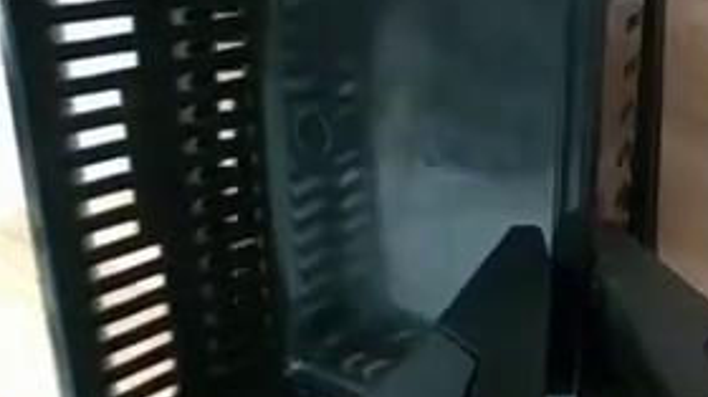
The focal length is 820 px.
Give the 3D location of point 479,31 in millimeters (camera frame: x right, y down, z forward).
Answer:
(25, -33, 157)

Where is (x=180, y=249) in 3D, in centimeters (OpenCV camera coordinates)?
(-3.6, 1.0, 18.2)

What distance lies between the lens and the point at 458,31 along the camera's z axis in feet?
0.52

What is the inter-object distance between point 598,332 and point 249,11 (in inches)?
4.77

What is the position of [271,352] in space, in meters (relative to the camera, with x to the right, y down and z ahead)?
(-0.019, 0.036, 0.202)

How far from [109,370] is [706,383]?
13.6cm

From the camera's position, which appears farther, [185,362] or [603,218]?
[185,362]

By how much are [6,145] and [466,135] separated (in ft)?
0.74

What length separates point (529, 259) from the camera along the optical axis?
0.299 feet

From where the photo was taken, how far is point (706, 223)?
0.632 feet

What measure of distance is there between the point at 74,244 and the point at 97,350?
0.073 feet

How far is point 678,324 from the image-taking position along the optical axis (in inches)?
2.85

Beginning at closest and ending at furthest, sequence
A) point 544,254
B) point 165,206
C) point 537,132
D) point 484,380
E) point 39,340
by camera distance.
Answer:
1. point 484,380
2. point 544,254
3. point 537,132
4. point 165,206
5. point 39,340

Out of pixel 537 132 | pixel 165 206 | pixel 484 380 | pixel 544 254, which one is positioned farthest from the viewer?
pixel 165 206

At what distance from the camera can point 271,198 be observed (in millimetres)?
194

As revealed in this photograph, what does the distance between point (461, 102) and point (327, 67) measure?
32 mm

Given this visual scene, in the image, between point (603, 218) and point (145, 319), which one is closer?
point (603, 218)

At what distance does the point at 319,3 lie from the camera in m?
0.17

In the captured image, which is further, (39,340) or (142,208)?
(39,340)

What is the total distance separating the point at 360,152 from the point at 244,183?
2.8 centimetres

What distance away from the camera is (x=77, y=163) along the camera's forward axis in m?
0.16

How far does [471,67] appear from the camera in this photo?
0.16 m

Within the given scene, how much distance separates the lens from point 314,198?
19.0 cm
